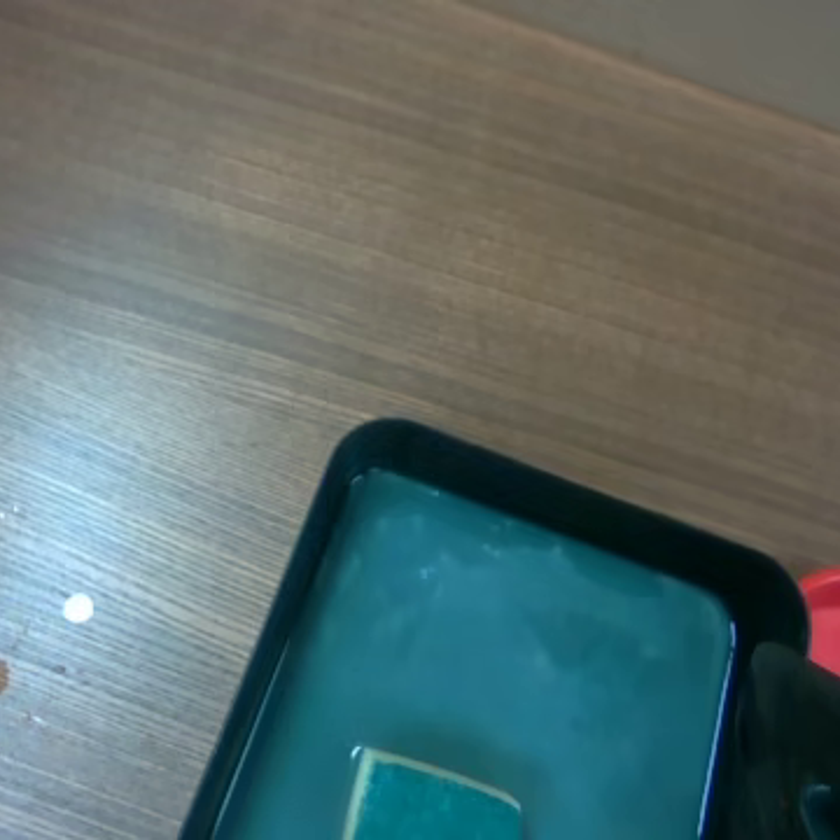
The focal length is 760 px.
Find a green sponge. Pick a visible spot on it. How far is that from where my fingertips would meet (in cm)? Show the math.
Where the fingertips would meet: pixel (357, 689), depth ≈ 9.5 cm
Green sponge: pixel (418, 803), depth ≈ 25.1 cm
Forward = object depth - fingertip depth = 25.1 - 9.5 = 15.6 cm
Right of the fingertips ≈ 1.9 cm
Down from the fingertips ≈ 9.3 cm
Distance = √(forward² + right² + down²) = √(15.6² + 1.9² + 9.3²) = 18.3 cm
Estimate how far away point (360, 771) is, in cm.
26.2
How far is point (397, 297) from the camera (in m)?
0.36
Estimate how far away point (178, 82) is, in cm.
39.7
